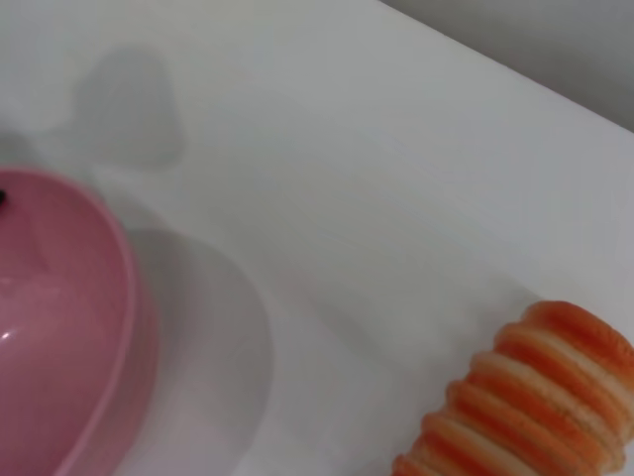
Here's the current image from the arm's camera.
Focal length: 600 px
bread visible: true
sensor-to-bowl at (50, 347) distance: 0.261 m
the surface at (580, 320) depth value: 0.195 m
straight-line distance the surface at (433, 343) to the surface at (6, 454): 0.176 m
